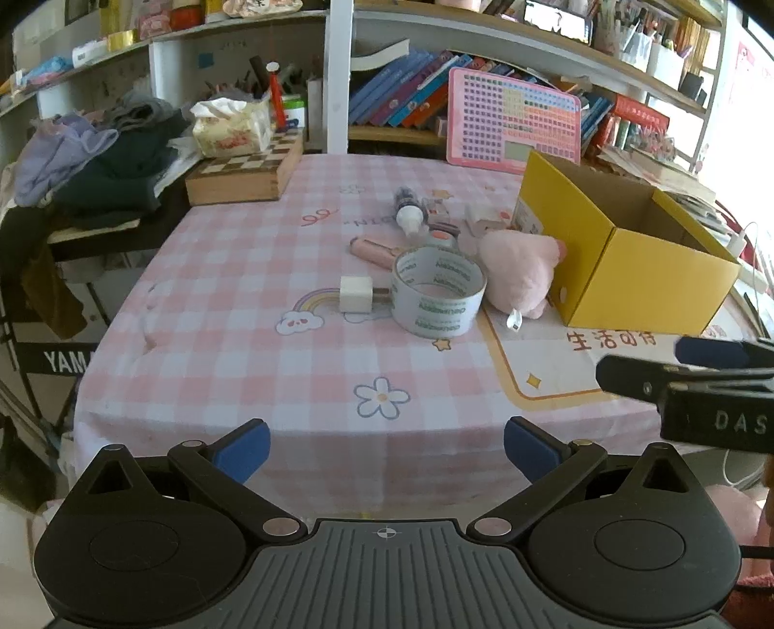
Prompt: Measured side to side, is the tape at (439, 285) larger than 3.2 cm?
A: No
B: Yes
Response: B

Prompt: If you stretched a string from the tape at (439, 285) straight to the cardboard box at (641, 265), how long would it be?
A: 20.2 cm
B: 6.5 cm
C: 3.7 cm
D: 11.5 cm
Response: A

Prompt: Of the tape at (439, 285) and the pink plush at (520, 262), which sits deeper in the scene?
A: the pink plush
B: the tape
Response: B

